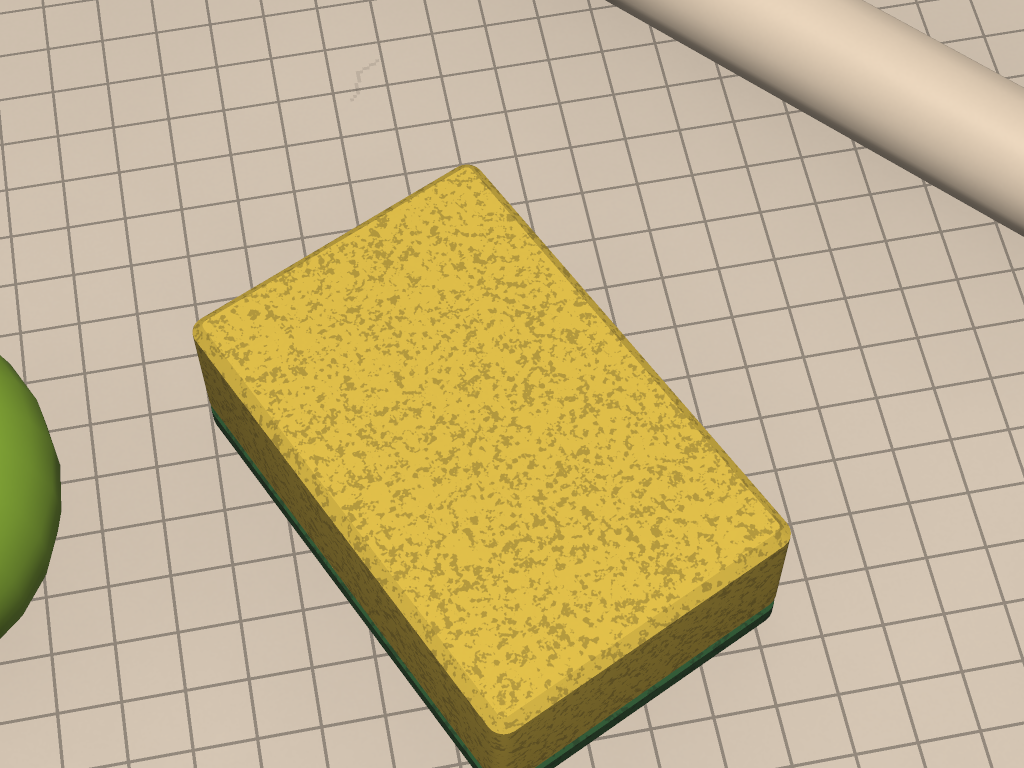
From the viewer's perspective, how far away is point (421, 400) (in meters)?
0.376

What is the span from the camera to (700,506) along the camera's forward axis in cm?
36.6

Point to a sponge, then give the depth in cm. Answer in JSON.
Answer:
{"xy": [491, 473], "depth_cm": 36.9}

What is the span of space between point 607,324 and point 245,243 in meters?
0.086

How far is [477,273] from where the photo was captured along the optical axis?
0.388m

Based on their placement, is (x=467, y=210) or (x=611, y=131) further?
(x=611, y=131)

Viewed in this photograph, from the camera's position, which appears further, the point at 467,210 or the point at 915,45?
the point at 915,45

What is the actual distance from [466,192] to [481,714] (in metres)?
0.099

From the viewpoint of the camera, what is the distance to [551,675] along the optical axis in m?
0.352

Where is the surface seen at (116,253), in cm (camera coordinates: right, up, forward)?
(-7.7, 2.5, 43.1)

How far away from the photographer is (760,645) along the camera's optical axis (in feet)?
1.281

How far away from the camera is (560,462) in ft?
1.214

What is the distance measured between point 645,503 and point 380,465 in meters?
0.045

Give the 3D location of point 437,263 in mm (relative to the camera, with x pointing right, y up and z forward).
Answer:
(-13, 21, 390)

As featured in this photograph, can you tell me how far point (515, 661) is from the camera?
0.353 meters

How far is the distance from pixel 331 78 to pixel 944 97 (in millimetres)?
123

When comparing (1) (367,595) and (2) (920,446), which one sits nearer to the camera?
(1) (367,595)

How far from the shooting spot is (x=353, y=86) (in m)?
0.451
